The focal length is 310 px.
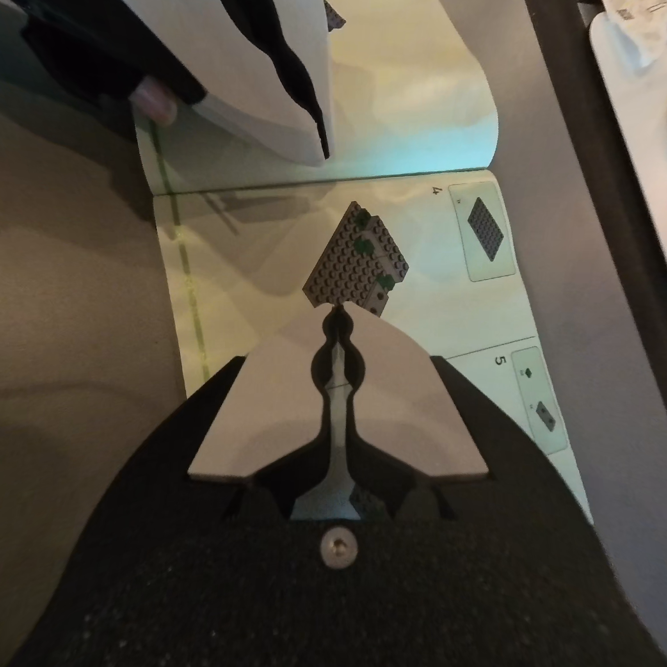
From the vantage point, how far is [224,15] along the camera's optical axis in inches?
3.50

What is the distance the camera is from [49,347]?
12.4 cm

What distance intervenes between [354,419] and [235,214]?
0.113 meters

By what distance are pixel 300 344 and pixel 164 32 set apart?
9.2cm

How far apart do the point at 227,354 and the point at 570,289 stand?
194 millimetres

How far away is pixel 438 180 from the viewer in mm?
168

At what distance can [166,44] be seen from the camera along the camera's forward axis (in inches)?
3.31

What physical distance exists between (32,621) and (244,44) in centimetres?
20.2

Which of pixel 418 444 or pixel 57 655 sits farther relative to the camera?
pixel 418 444

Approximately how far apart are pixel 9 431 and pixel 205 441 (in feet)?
0.333

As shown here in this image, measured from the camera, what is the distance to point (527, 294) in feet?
0.564

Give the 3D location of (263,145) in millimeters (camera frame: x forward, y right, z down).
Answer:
(118, -26, -71)

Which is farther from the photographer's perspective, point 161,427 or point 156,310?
point 156,310

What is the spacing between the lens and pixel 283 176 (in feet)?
0.488

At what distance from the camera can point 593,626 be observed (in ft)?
0.138

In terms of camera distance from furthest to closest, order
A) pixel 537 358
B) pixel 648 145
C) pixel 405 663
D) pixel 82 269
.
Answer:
pixel 648 145 → pixel 537 358 → pixel 82 269 → pixel 405 663

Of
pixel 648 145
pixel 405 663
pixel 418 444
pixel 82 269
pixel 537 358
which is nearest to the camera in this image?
pixel 405 663

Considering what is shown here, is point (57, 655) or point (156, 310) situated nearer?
point (57, 655)

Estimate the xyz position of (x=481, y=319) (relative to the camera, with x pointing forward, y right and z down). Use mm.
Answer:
(164, 78, -7)

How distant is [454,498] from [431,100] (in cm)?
18.0

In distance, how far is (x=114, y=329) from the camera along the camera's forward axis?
130 millimetres

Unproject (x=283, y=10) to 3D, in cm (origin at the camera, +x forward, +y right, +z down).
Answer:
(9.7, -1.6, -10.2)

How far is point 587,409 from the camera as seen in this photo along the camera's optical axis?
0.172 meters
